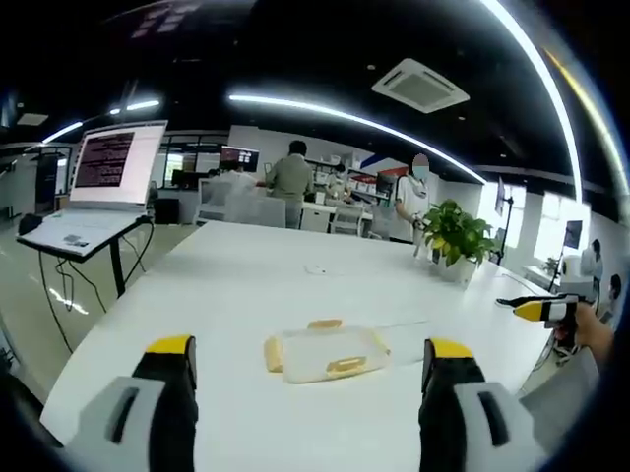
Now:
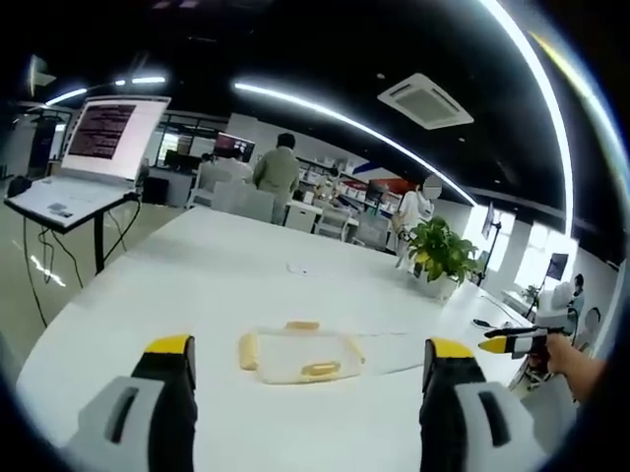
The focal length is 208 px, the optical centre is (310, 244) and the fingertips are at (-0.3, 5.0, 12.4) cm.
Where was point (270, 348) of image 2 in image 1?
[294, 349]
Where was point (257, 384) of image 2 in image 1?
[283, 385]
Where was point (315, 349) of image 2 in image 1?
[339, 346]
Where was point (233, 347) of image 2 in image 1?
[260, 352]
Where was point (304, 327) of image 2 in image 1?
[327, 326]
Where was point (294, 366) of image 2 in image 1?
[320, 364]
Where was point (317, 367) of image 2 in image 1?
[342, 362]
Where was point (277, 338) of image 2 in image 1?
[300, 339]
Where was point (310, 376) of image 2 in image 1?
[336, 372]
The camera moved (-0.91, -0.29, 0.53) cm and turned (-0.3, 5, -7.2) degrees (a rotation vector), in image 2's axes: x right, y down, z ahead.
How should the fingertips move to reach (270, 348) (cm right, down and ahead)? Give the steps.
Match in image 1: (294, 349)
Lens distortion: small
Corrected for the turn = (294, 349) rotated by (0.3, -5, 7.2) degrees = (263, 345)
Parallax in x = 263 - 270 = -7 px, too small to triangulate
Depth ≈ 29.4 cm
Right of the camera ≈ -6.3 cm
Down from the camera ≈ 16.3 cm
Offset = (right, down, depth) - fingertips = (-6.3, 16.3, 29.4) - (-0.3, 5.0, 12.4) = (-6.0, 11.3, 17.0) cm
Would closing now pinch that exact spot? no
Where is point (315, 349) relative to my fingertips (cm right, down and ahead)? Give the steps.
Match in image 1: (339, 346)
Lens distortion: small
Corrected for the turn = (339, 346) rotated by (0.3, -5, 7.2) degrees = (308, 346)
Parallax in x = 308 - 315 = -7 px, too small to triangulate
Depth ≈ 32.2 cm
Right of the camera ≈ 0.8 cm
Down from the camera ≈ 17.9 cm
Offset = (right, down, depth) - fingertips = (0.8, 17.9, 32.2) - (-0.3, 5.0, 12.4) = (1.1, 12.9, 19.8) cm
Would closing now pinch that exact spot? no
